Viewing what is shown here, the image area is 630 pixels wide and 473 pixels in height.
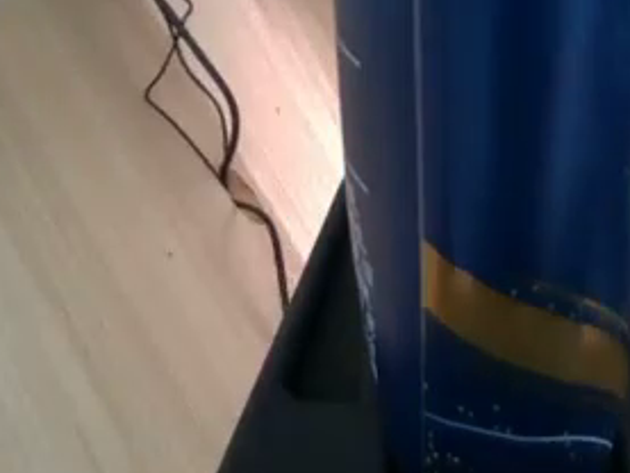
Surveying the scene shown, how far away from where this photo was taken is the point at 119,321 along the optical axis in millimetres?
329

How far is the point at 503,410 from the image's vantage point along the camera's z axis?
0.06 meters

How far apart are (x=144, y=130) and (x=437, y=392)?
0.42 metres

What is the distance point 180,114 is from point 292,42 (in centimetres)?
10.4

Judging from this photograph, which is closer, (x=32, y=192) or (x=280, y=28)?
(x=32, y=192)

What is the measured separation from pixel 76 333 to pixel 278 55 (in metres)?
0.32

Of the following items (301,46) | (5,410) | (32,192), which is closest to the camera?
(5,410)

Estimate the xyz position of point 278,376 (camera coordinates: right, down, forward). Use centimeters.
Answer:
(-0.3, 1.5, 8.2)

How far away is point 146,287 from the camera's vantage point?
0.36 meters

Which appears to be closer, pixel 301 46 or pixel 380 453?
pixel 380 453

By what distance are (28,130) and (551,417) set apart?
33.4 cm

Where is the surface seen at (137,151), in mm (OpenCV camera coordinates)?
(-97, -48, 437)

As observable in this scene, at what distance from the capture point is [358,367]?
0.09 meters

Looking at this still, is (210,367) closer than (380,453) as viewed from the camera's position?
No

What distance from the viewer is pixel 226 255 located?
1.490 ft

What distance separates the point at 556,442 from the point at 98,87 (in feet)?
1.37

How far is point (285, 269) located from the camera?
518 millimetres

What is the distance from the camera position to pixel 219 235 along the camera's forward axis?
46.3 centimetres

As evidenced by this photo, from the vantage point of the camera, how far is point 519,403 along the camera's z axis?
0.06 metres

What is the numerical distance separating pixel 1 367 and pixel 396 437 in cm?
22.0

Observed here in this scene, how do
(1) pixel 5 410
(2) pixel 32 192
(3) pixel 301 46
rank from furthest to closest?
(3) pixel 301 46 → (2) pixel 32 192 → (1) pixel 5 410

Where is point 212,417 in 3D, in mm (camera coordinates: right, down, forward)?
(-43, 79, 341)

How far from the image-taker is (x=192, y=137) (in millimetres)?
517
